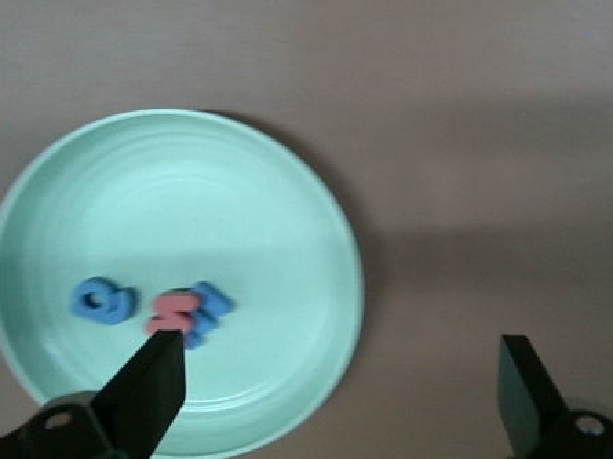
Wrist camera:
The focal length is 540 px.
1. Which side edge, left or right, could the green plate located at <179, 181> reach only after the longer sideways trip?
right
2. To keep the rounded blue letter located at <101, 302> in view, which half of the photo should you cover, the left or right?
right
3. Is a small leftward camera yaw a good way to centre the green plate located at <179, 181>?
yes
